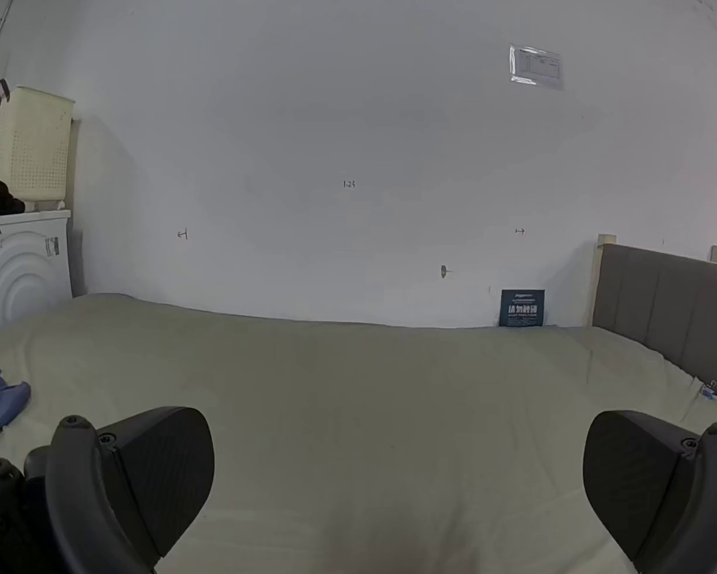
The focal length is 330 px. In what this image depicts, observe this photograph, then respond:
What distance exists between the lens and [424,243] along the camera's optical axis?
1.105m

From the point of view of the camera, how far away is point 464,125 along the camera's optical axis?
100.7cm

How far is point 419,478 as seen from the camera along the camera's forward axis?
0.430 metres

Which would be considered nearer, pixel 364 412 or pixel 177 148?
pixel 364 412

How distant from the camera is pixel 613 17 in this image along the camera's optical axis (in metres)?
0.803

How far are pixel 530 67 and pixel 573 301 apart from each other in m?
0.916

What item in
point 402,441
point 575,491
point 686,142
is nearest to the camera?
point 575,491

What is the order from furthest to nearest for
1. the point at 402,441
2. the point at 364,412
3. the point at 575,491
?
the point at 364,412, the point at 402,441, the point at 575,491

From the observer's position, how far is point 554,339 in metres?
0.904

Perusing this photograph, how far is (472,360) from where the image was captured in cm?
82.1

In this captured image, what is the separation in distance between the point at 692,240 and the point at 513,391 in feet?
4.321

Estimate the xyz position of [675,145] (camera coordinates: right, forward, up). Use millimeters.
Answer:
(1382, 908, 592)

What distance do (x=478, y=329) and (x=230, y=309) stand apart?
0.901 meters

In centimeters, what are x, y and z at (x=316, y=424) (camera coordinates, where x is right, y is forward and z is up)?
(-7.7, 55.9, -24.2)

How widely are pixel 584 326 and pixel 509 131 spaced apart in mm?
782

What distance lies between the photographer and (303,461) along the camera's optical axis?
46.5 cm

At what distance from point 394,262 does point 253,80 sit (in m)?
0.845

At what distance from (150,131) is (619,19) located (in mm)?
2078

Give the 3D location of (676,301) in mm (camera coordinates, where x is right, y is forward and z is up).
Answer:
(808, 589, -65)

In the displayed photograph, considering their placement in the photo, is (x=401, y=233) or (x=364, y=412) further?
(x=401, y=233)

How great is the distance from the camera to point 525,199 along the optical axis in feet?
3.420

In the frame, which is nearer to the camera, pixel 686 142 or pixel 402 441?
pixel 402 441

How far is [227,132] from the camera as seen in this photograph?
1.078 m
